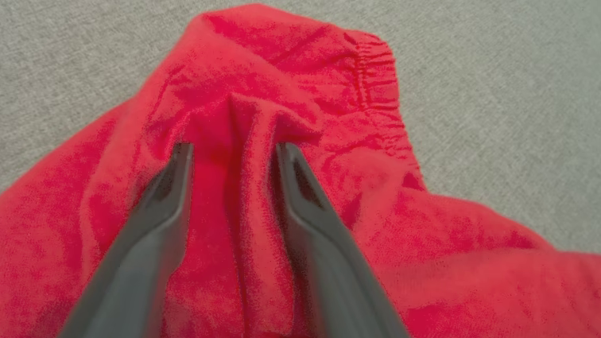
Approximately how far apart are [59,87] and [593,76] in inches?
11.77

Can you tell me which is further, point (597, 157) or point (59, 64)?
point (597, 157)

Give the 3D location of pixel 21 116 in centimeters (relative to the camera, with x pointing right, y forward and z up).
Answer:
(-8.8, 10.8, 1.6)

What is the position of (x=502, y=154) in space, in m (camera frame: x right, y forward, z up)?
(0.089, 0.193, 0.007)

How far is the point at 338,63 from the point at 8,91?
11.8cm

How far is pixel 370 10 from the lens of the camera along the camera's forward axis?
20.0 centimetres

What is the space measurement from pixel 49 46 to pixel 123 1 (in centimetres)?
3.7

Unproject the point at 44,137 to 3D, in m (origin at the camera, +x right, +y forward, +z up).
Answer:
(-0.079, 0.108, 0.009)

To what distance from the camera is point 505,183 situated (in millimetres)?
187

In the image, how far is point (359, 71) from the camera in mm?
155

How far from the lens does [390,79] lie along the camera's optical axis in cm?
16.1

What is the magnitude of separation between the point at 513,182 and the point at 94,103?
176 millimetres

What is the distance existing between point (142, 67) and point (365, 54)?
8.6 centimetres

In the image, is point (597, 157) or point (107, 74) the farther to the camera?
point (597, 157)

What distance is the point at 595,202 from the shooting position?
0.21 metres

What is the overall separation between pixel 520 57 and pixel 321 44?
14.9 centimetres

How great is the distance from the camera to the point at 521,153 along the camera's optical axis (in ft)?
0.66

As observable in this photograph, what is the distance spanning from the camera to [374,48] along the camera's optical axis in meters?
0.16

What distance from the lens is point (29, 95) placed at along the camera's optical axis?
111 millimetres

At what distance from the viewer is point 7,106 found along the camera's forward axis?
107 millimetres
